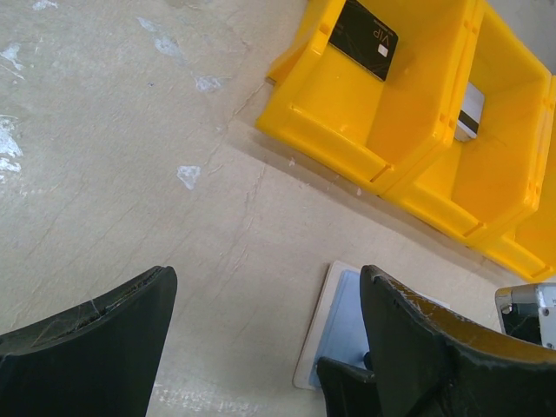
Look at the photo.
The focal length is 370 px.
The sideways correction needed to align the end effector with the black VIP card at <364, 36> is 80 mm to the right.
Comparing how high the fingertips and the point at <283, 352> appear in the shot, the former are higher.
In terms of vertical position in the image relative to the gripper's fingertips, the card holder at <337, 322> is further down.
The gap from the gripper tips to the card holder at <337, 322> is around 184 mm.
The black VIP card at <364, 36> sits 337 mm from the camera.
